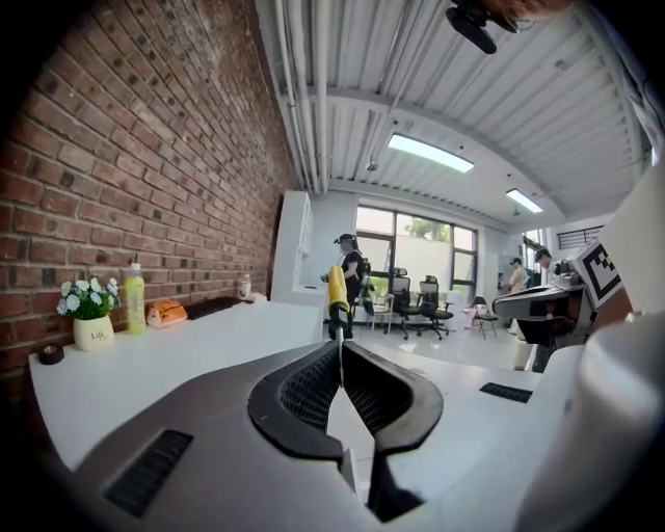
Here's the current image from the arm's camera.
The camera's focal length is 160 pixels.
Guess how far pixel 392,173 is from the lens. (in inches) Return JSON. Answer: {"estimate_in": 99.4}
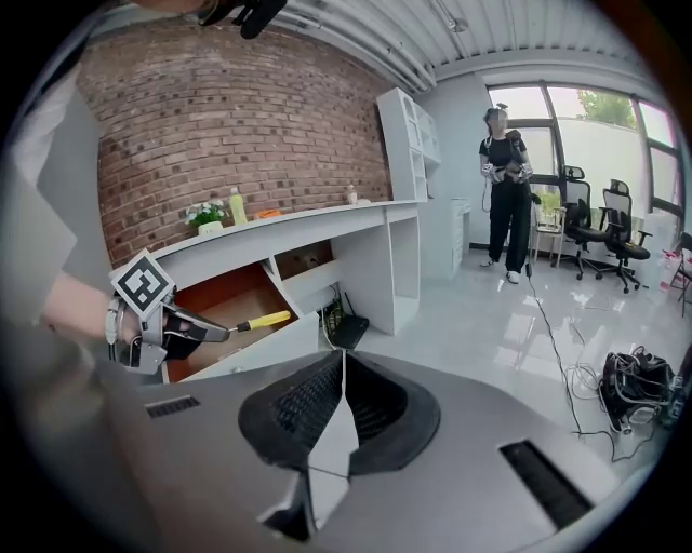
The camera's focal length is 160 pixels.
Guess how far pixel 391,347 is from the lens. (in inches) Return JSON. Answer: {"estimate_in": 33.2}
